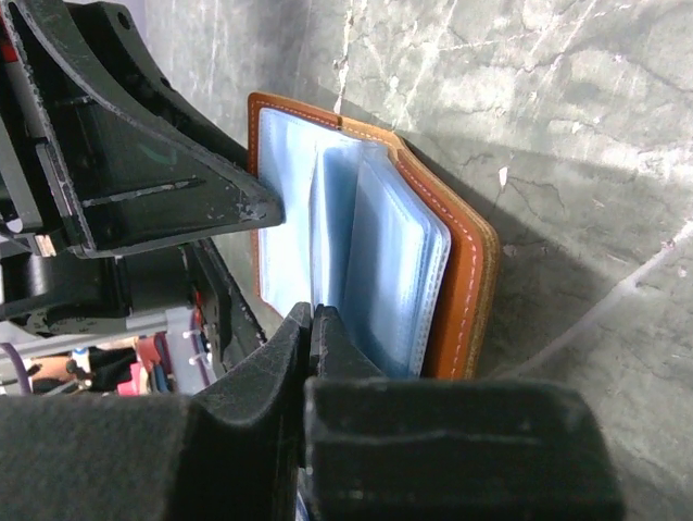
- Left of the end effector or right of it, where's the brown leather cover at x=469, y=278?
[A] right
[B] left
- A
